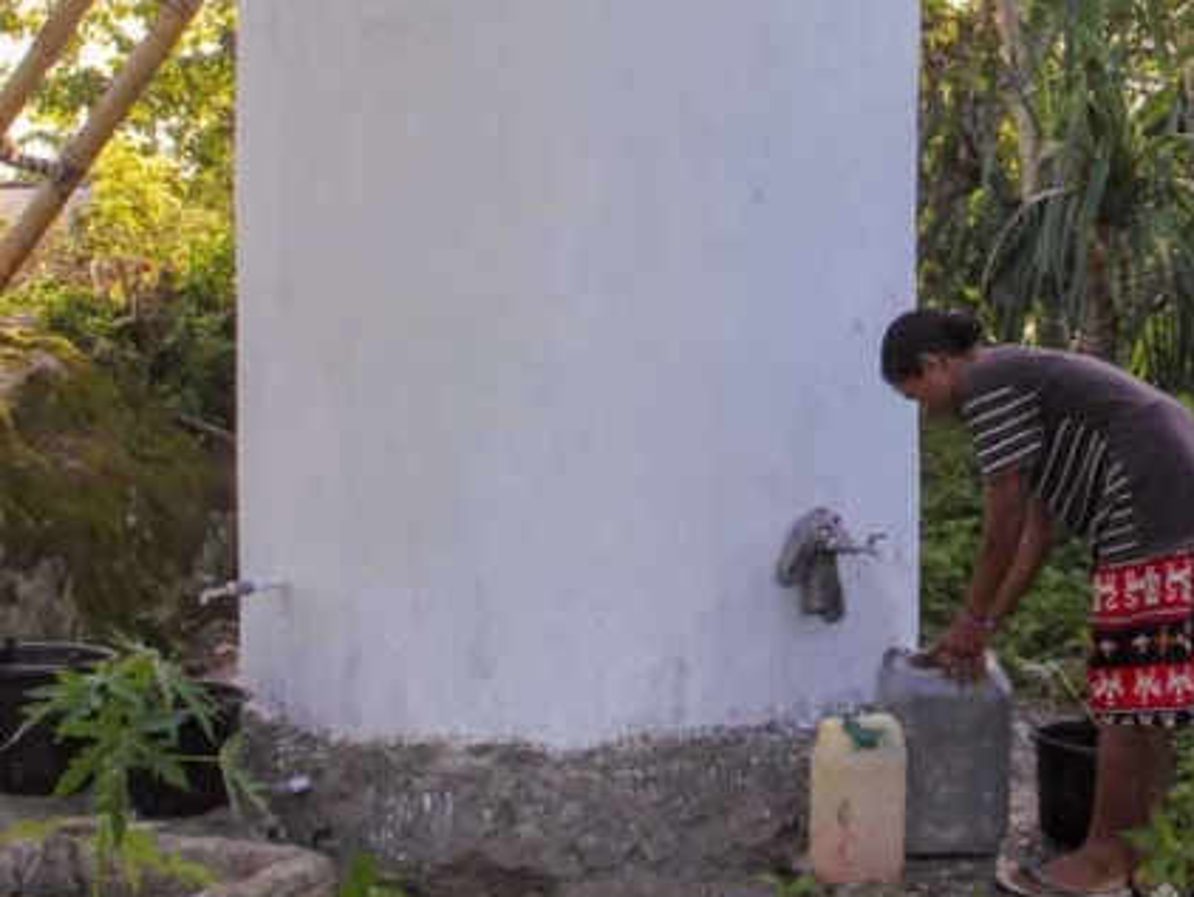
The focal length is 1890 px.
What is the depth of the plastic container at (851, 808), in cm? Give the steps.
Edges: (859, 713), (857, 884)
True size ≈ 39.4 cm
Size in pixels = √((859 − 857)² + (884 − 713)²) = 171 px
Distance from the camera = focal length × true size ÷ size in pixels = 1890 × 39.4 ÷ 171 = 435.5 cm
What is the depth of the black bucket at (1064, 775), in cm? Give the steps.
Edges: (1064, 718), (1064, 848)
True size ≈ 31.4 cm
Size in pixels = 848 − 718 = 130 px
Distance from the camera = focal length × true size ÷ size in pixels = 1890 × 31.4 ÷ 130 = 456.5 cm
